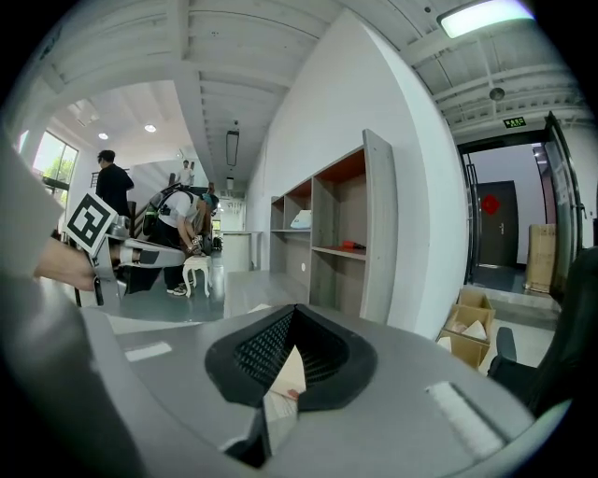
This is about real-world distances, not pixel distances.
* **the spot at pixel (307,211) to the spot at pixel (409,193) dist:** 40.4 centimeters
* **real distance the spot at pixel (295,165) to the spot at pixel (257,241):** 162.3 centimeters
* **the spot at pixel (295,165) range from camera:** 96.5 centimeters
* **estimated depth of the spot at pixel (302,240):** 86.7 centimeters
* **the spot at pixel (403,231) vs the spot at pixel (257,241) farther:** the spot at pixel (257,241)
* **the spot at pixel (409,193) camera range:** 31.4 centimeters
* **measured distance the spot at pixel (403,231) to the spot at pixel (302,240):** 59.5 centimeters
